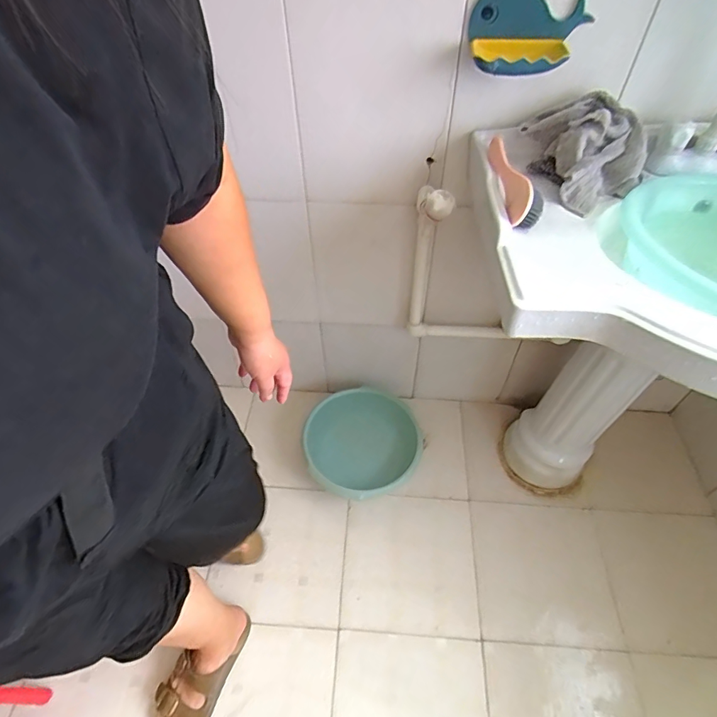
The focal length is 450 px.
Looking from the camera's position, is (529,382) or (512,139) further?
(529,382)

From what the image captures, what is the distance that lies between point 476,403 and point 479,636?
0.58m

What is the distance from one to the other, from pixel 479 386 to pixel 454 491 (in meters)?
0.29

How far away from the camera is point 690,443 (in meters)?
1.19

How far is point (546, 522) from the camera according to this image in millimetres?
1108

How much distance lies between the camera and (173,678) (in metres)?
0.84

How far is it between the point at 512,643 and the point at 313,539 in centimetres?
47.3

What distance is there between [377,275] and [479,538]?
2.192ft

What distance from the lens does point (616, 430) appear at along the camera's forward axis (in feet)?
4.41

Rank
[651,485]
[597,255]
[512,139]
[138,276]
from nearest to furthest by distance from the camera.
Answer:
[138,276] < [597,255] < [512,139] < [651,485]

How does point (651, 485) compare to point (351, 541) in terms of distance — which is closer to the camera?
point (351, 541)

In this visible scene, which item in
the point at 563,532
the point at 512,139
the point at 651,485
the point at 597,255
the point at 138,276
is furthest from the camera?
the point at 651,485

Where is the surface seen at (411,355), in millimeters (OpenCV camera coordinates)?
(136, -7, 1159)

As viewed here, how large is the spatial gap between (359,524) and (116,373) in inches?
37.21

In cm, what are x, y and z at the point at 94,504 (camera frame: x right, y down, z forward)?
(-17.8, 9.9, 30.5)

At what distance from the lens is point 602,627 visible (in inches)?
38.04

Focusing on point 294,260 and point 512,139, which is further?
point 294,260

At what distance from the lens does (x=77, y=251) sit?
0.18m

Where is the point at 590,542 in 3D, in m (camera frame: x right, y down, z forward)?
(0.557, 0.441, 1.083)

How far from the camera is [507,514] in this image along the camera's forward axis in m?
1.12

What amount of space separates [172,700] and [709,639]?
1.09 meters

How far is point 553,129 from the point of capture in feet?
2.18

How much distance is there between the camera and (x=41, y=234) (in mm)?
165
